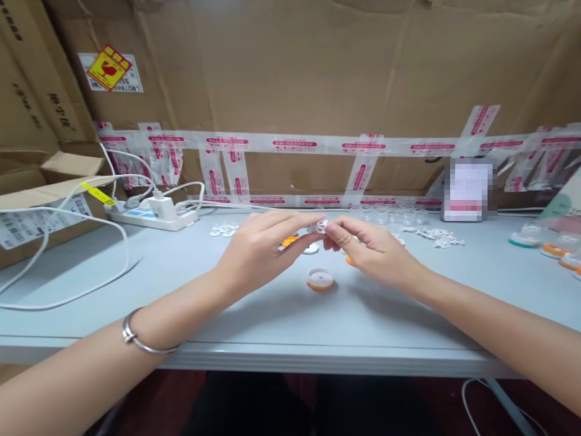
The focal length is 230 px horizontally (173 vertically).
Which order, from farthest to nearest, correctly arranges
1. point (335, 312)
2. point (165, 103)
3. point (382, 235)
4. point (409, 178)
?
point (409, 178)
point (165, 103)
point (335, 312)
point (382, 235)

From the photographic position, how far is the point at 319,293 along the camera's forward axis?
27.4 centimetres

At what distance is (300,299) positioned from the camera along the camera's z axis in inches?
10.27

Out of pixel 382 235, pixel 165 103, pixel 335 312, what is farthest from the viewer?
pixel 165 103

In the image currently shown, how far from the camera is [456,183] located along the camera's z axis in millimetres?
470

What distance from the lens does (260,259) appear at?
0.19 metres

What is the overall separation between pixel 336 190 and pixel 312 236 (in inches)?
13.06

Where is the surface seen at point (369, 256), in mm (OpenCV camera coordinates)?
(71, 46, 206)

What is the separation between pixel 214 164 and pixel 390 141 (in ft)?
1.18

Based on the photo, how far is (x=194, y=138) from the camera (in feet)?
1.46

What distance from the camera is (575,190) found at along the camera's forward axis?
43.4cm

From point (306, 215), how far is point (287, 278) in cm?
13.5

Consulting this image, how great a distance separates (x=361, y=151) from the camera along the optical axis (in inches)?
17.48

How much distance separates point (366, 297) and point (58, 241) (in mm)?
506

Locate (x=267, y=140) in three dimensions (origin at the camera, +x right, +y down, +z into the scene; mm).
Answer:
(-46, -199, 438)

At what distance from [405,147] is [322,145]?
16.1 cm

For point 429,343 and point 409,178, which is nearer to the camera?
point 429,343

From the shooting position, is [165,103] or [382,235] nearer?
[382,235]

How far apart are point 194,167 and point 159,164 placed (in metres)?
0.08

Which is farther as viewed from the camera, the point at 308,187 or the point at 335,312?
the point at 308,187

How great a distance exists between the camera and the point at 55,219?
36.8cm

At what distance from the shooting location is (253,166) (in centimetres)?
48.3

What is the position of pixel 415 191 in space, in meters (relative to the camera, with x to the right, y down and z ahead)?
(0.292, -0.083, 0.534)
